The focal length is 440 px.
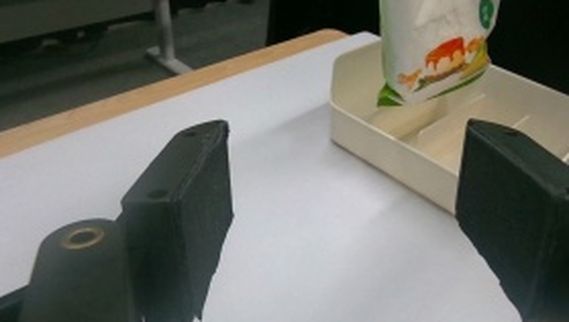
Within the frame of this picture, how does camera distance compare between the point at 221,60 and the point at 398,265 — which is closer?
the point at 398,265

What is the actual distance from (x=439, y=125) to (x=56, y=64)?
1.943 metres

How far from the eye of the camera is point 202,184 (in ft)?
0.288

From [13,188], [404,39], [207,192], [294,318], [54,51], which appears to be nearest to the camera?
[207,192]

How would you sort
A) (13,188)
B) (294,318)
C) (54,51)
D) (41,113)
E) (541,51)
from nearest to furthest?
1. (294,318)
2. (13,188)
3. (541,51)
4. (41,113)
5. (54,51)

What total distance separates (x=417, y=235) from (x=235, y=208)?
0.160 metres

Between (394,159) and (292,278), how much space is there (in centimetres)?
15.2

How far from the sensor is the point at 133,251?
7.7 cm

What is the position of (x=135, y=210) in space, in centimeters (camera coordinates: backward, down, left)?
(-7.5, 0.8, 2.5)

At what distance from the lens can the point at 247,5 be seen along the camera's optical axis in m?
2.761

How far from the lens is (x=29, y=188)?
0.398m

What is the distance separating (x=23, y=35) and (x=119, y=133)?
56.26 inches

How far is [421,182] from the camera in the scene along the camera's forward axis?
39.6 cm

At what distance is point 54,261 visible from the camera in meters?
0.069

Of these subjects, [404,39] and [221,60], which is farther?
[221,60]

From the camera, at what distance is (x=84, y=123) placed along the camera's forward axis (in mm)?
502

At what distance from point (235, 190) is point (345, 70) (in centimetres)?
17.0

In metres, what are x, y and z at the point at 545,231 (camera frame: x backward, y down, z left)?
(-0.073, 0.012, -0.046)

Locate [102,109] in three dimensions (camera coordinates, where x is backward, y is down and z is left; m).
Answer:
(-0.526, -0.060, 0.208)

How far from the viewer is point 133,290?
0.217 feet

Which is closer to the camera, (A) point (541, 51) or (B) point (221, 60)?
(A) point (541, 51)

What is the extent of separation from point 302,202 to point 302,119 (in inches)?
5.66

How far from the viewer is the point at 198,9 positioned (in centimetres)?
255.9
